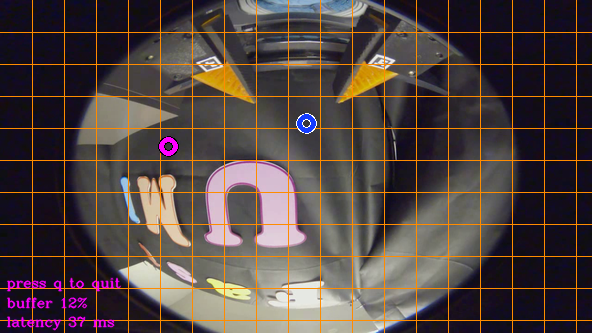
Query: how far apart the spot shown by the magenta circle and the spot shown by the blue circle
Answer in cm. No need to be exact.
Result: 46
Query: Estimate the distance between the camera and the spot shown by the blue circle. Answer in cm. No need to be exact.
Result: 40
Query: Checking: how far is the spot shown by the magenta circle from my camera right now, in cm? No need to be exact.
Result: 38
